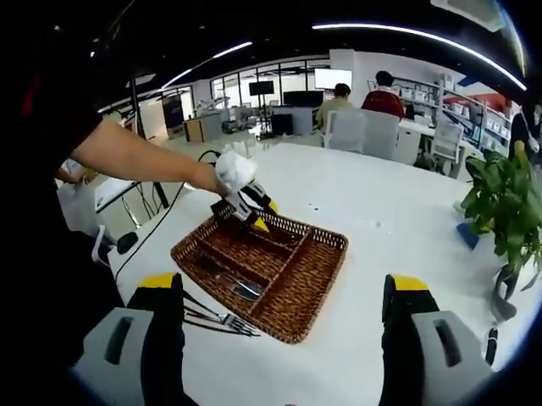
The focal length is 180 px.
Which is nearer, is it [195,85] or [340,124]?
[340,124]

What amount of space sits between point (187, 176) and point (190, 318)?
0.977 feet

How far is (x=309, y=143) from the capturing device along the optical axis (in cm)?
378.8

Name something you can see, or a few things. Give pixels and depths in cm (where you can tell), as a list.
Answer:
- potted plant (502, 204)
- white table (399, 219): 49.9 cm

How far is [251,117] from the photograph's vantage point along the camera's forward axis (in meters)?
5.521

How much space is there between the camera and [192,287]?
1.101ft

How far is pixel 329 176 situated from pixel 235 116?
217.21 inches

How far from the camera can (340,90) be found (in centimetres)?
180.5

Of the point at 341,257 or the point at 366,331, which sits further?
the point at 341,257

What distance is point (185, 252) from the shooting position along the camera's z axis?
403mm

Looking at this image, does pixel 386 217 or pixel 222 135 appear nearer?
pixel 386 217

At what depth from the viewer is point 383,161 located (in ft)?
2.841

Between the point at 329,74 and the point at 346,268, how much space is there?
296.0 centimetres

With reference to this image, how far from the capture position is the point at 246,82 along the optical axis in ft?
17.332

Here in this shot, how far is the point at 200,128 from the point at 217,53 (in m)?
2.298

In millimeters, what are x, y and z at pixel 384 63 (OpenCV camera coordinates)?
(2648, -3437, 3036)

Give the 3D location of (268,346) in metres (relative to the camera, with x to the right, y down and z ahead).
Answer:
(-0.022, 0.259, 0.230)

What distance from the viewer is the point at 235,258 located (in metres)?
0.403
